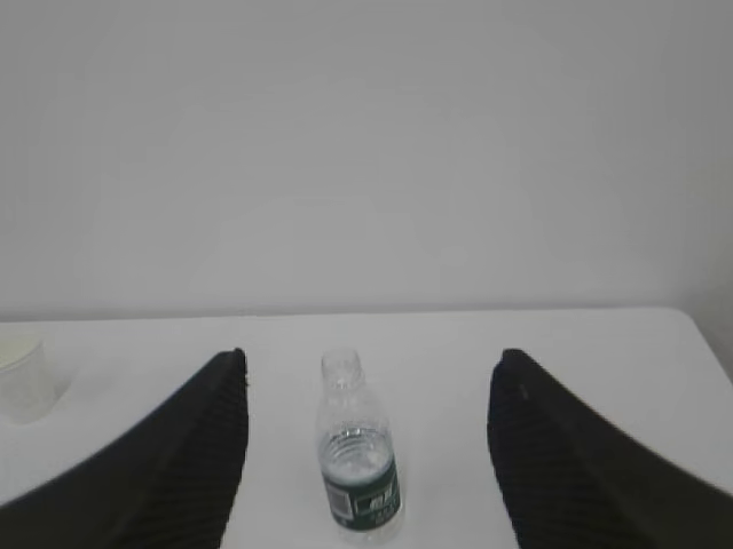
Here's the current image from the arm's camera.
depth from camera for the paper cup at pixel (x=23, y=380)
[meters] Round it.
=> Maybe 0.60 meters.
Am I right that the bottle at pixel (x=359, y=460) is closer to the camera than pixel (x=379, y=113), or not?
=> yep
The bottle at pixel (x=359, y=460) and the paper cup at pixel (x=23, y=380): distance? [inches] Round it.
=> It's about 16 inches.
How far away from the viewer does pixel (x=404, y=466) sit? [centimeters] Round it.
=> Looks like 53 centimeters.
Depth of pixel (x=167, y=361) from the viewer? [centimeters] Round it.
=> Maybe 70 centimeters.
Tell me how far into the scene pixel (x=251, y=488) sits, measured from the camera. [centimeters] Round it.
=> Depth: 53 centimeters.
